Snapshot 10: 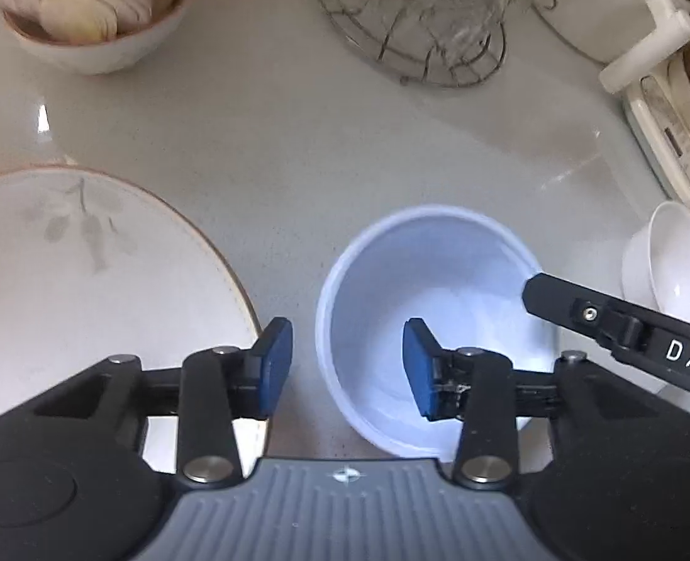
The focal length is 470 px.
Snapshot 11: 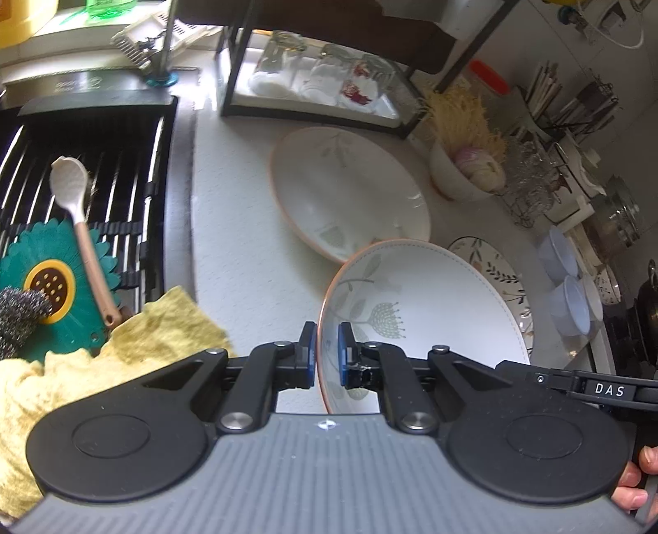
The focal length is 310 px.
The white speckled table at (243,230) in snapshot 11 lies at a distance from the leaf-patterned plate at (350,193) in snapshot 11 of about one hundred thirty-six millimetres.
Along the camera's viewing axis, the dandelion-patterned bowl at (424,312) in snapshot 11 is two hundred twenty-four millimetres out.
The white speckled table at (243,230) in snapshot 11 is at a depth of two hundred seventy-two millimetres.
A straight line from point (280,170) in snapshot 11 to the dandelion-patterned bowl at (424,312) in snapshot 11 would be one hundred eighty-eight millimetres long.
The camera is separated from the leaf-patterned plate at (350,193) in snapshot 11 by three hundred forty-nine millimetres.
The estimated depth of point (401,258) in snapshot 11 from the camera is two hundred sixteen millimetres.
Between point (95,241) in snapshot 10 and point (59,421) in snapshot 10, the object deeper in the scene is point (95,241) in snapshot 10.
